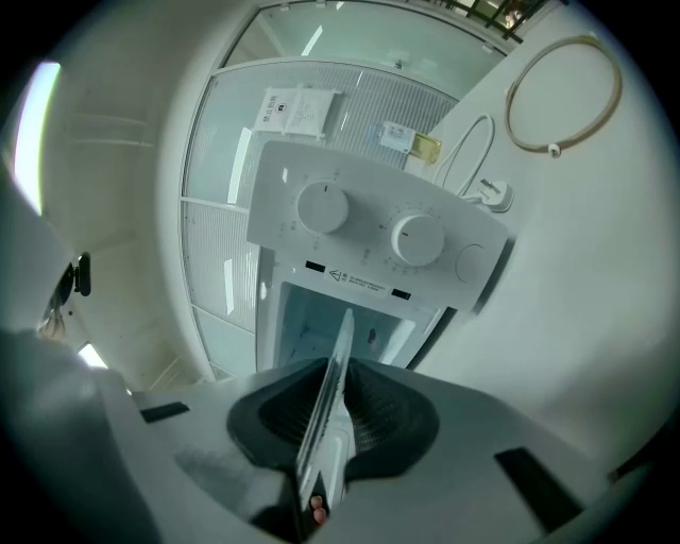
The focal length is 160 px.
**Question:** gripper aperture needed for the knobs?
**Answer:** 4 centimeters

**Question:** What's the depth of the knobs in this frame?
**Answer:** 11 centimeters

